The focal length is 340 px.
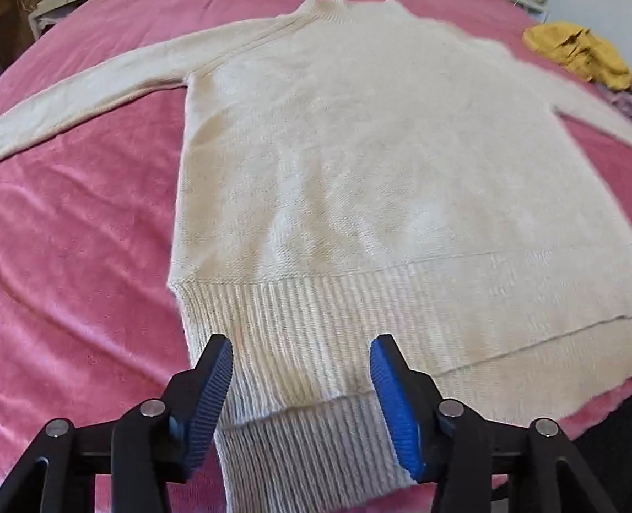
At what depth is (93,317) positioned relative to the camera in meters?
0.180

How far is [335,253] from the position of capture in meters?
0.211

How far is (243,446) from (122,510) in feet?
0.382

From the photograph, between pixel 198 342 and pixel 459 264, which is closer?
pixel 198 342

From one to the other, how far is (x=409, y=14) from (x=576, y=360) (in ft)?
1.940

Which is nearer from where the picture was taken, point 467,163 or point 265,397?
point 265,397

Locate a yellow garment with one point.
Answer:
(580,52)

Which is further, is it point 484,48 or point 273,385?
point 484,48

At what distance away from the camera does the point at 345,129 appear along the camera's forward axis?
0.910 ft

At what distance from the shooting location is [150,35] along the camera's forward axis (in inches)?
16.27

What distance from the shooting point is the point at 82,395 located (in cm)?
15.3

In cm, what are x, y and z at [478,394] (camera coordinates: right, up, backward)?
(9.5, -8.0, -16.9)

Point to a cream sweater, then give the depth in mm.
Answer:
(349, 153), 260 mm

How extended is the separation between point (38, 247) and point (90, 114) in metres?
0.162

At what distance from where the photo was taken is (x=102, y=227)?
0.711 feet

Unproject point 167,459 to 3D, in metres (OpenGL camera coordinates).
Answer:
(-0.033, -0.047, -0.062)

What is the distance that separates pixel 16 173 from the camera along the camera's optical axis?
0.793 feet

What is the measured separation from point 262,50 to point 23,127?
0.307 m

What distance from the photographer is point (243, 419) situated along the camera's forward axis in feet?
0.508
